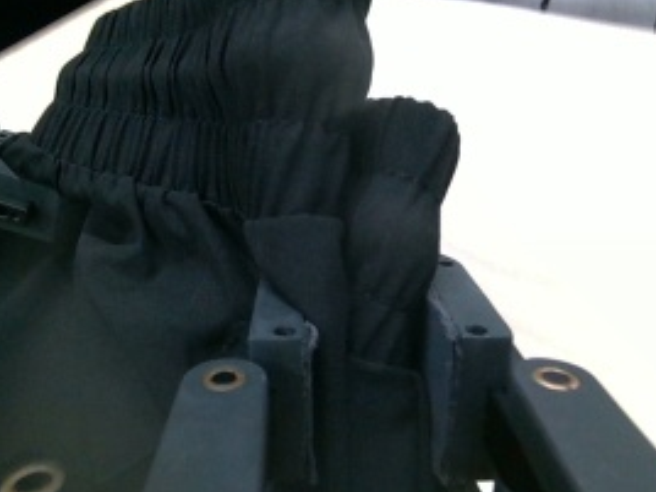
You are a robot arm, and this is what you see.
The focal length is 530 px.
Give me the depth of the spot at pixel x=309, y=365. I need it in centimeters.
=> 8.0
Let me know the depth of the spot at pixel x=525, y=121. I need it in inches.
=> 12.9
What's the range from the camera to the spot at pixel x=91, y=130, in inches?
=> 6.6
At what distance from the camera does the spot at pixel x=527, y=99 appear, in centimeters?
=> 34.3
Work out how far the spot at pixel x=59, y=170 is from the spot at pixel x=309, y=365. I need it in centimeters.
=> 13.3
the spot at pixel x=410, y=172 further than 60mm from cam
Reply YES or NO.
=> YES
